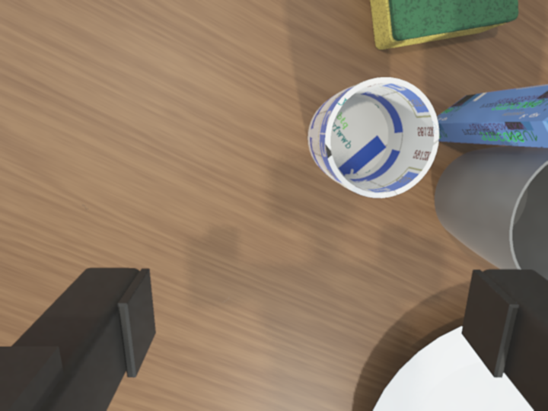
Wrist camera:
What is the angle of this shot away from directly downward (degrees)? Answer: 13°
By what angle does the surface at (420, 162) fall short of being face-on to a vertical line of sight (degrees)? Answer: 89°
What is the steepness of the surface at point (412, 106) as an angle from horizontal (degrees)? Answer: 89°
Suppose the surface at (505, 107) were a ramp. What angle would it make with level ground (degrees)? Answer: 90°
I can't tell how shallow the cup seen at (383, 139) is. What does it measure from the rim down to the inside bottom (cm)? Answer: 4.9 centimetres
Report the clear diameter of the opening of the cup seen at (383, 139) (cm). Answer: 5.3 centimetres
